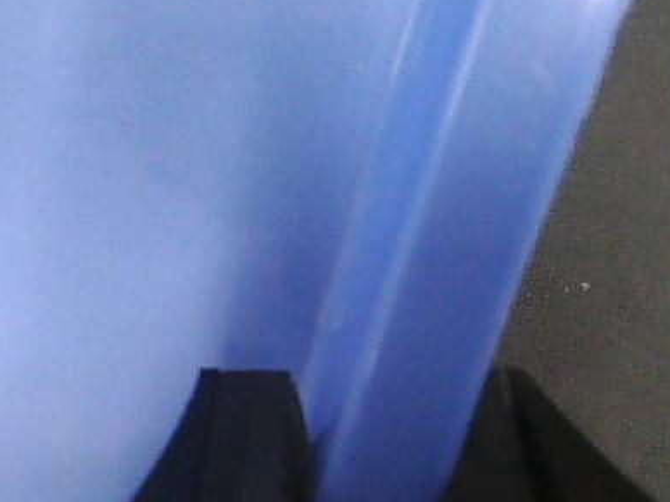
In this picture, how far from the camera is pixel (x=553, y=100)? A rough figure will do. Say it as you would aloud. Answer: Nine centimetres
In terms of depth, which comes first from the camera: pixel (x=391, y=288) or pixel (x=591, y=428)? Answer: Pixel (x=391, y=288)
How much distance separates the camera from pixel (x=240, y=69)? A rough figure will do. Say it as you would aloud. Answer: Thirteen centimetres
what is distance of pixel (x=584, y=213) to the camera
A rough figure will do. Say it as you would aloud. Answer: Thirty-seven centimetres
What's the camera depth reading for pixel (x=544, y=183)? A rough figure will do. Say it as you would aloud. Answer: Nine centimetres
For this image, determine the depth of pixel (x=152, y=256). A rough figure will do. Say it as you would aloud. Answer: Fourteen centimetres
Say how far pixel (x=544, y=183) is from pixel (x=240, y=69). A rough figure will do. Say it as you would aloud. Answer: Six centimetres
